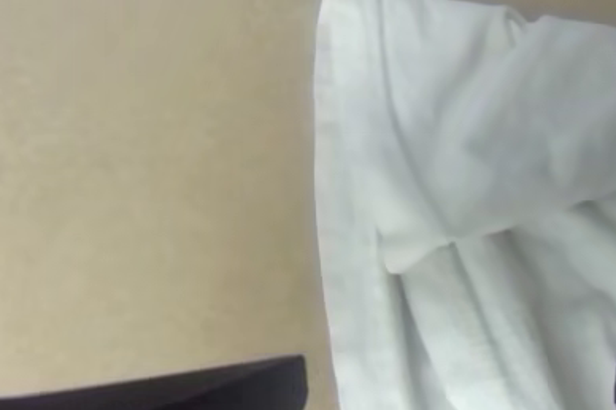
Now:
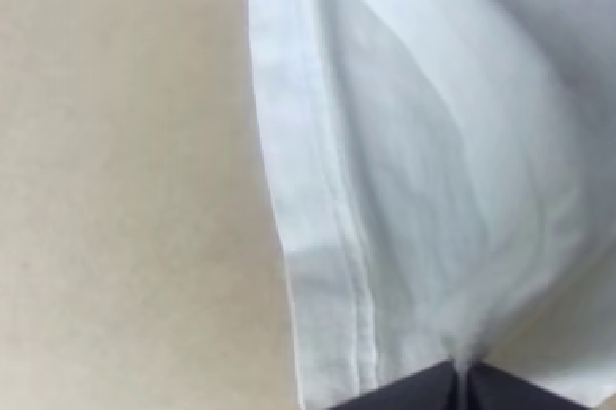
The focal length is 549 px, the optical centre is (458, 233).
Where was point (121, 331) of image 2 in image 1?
out of view
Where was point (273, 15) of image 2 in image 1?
out of view
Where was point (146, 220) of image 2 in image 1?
out of view
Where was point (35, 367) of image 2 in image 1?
out of view
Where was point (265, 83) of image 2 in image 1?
out of view
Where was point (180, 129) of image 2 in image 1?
out of view
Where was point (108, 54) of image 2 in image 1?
out of view
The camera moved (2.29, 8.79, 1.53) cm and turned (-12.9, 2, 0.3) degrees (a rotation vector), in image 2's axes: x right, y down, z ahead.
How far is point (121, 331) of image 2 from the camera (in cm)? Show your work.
Match in image 1: out of view, so can't triangulate
Depth ≈ 11.7 cm
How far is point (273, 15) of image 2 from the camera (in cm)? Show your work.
Match in image 1: out of view, so can't triangulate
Depth ≈ 15.0 cm
